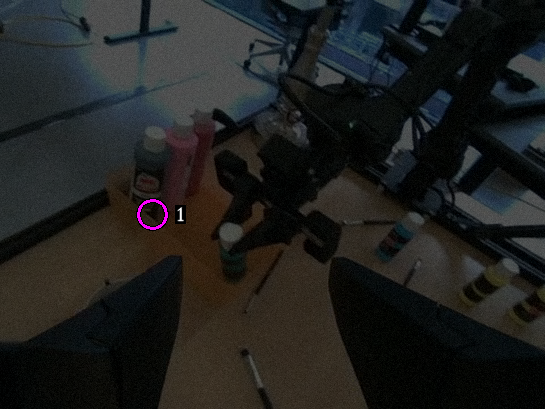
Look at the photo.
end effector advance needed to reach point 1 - 409 mm
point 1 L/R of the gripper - left
